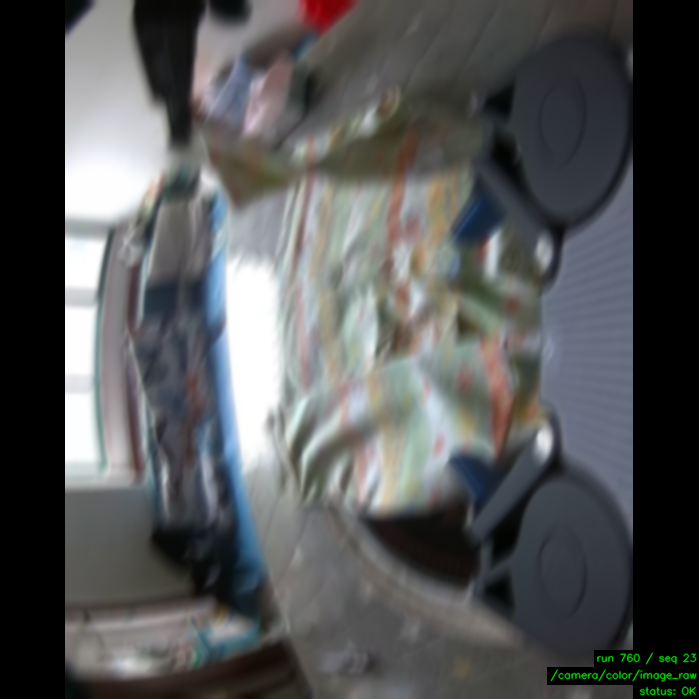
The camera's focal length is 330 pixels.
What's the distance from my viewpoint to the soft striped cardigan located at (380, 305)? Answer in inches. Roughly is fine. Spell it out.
nine inches

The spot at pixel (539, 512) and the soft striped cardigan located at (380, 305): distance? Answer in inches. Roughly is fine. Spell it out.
eight inches

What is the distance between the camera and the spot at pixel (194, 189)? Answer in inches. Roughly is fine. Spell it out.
sixty-nine inches

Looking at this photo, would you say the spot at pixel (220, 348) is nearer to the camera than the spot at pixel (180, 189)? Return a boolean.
true

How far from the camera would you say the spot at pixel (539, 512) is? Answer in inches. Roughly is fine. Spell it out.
two inches

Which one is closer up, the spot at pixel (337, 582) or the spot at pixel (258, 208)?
the spot at pixel (337, 582)

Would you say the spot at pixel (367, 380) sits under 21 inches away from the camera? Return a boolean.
true

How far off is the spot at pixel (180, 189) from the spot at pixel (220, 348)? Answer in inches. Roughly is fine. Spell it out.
fifty-one inches

